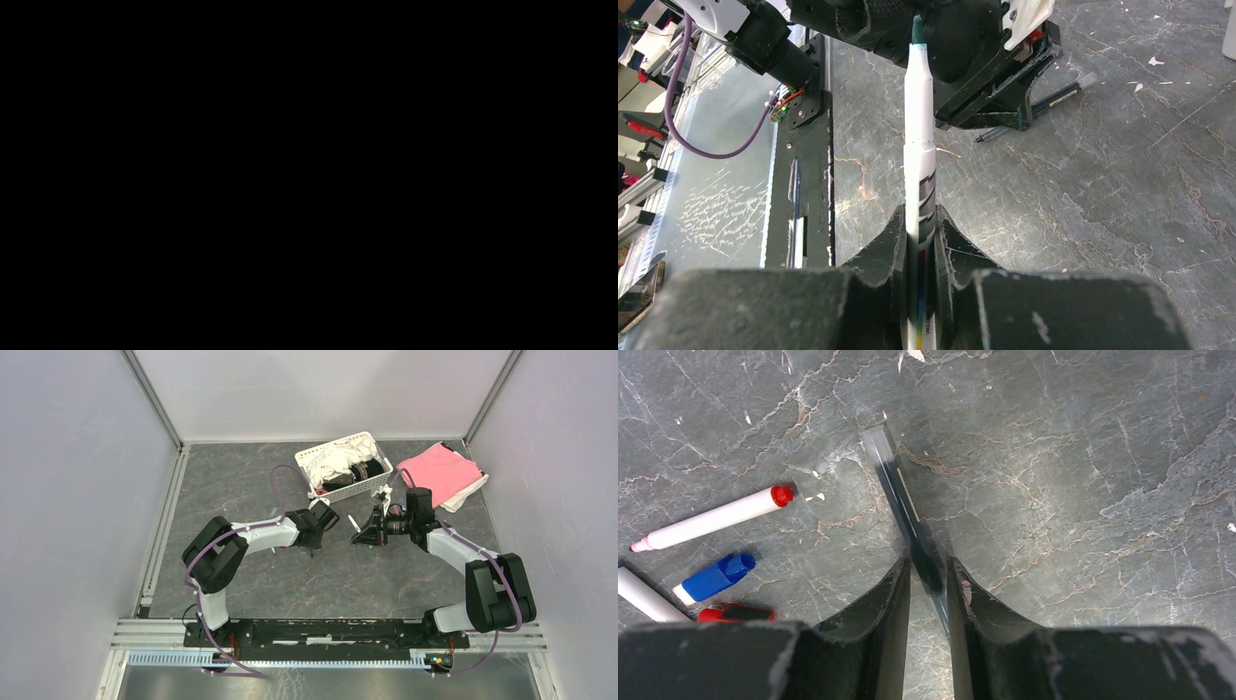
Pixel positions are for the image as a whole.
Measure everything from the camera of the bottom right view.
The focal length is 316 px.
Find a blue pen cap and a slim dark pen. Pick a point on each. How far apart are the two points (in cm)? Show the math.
Blue pen cap: at (716, 575), depth ≈ 14.4 cm
Slim dark pen: at (906, 507), depth ≈ 14.0 cm
Offset in the image plane ≈ 9.3 cm
Depth offset = 14.4 - 14.0 = 0.4 cm
Distance = √(offset in the image plane² + depth offset²) = √(9.3² + 0.4²) = 9.3 cm
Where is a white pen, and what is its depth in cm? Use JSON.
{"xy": [713, 519], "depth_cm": 13.9}
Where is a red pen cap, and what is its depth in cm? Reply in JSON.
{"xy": [735, 613], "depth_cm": 15.7}
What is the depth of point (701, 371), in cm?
12.6
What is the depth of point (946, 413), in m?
0.129
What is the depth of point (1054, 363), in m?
0.121
